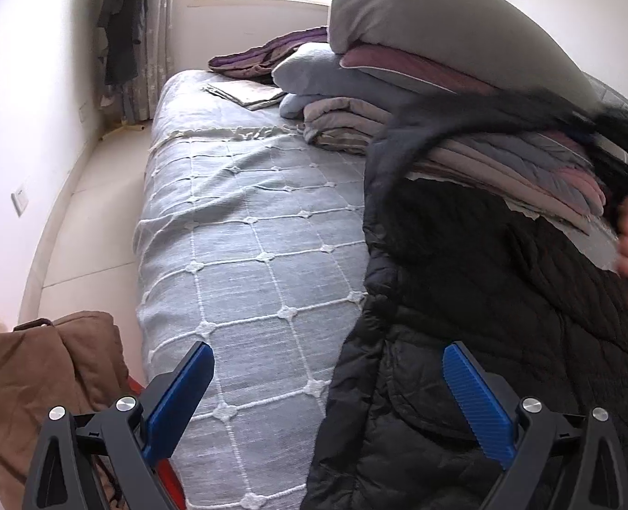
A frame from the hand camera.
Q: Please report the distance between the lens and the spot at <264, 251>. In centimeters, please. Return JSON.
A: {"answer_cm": 31.0}
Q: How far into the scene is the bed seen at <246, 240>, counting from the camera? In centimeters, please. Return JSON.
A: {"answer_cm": 31.7}
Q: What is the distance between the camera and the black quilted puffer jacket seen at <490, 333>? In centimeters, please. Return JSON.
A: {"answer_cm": 25.7}
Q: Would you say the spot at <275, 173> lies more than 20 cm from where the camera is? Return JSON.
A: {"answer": true}
